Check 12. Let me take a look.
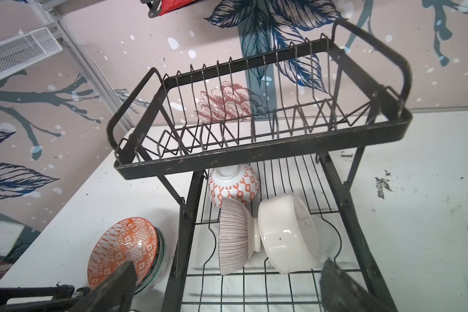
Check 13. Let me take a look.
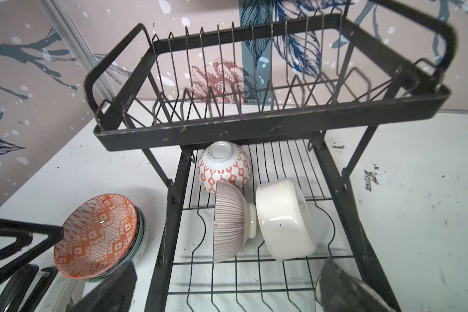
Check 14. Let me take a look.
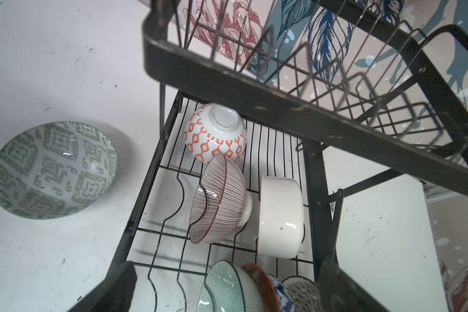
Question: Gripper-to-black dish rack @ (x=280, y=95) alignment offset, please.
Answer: Right: 2.5 cm, up: 7.5 cm

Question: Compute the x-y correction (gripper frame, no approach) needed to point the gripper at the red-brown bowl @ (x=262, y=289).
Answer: Right: 3.8 cm, down: 11.1 cm

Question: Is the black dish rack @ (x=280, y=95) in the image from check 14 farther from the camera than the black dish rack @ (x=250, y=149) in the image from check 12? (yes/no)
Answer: No

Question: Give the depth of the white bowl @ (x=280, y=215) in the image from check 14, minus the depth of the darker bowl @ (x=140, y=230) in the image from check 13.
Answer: -6.8 cm

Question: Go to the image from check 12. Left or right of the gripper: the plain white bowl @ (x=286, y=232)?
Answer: Right

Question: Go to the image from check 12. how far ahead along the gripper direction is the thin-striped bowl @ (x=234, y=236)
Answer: 12.6 cm

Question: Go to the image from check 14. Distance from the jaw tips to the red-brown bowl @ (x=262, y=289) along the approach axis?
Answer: 5.6 cm

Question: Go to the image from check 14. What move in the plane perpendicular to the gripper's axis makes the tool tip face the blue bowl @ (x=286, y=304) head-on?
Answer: Right: 5.9 cm, down: 11.0 cm

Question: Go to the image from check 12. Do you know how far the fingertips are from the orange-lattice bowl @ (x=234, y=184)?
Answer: 26.9 cm

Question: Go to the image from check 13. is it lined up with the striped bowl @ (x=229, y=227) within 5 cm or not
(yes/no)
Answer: No

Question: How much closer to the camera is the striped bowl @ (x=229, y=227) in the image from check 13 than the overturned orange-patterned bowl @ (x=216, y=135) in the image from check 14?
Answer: 4.8 cm

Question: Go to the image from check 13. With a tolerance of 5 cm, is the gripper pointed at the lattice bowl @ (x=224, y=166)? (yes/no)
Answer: No

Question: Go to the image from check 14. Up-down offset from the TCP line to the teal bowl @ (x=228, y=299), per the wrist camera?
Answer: Down: 18.0 cm

